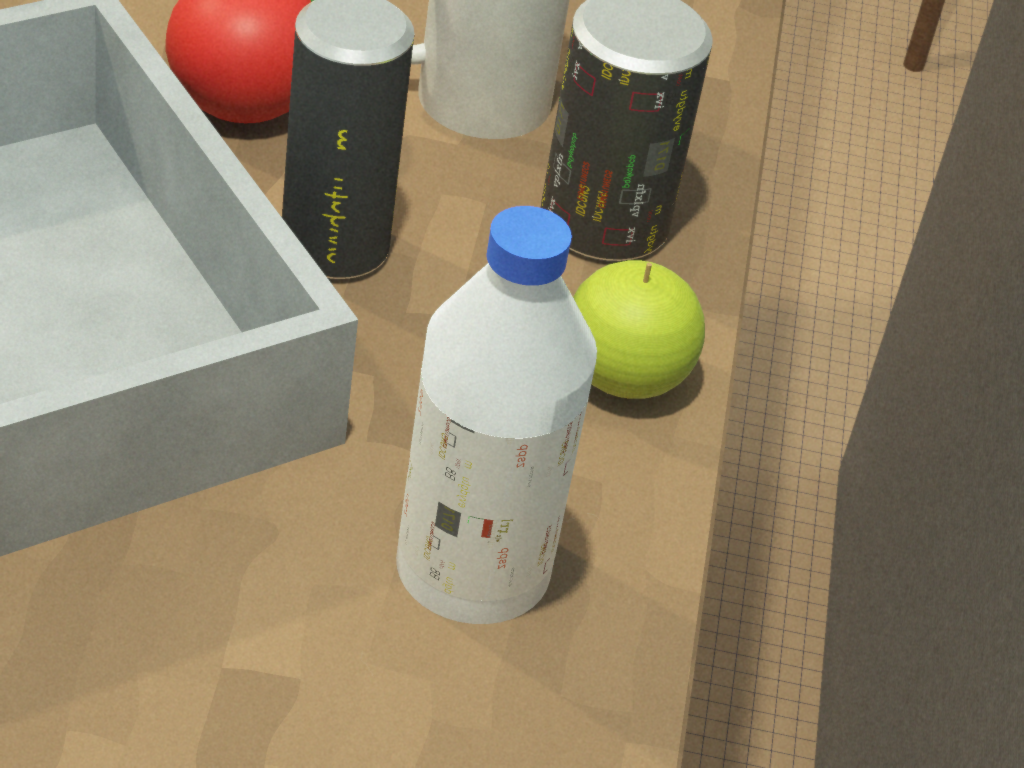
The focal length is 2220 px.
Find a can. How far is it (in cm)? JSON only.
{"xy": [625, 123], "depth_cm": 103.5}
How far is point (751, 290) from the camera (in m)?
2.554
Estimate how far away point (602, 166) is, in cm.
105.5
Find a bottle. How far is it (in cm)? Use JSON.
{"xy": [497, 428], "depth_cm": 84.2}
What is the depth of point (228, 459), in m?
0.951
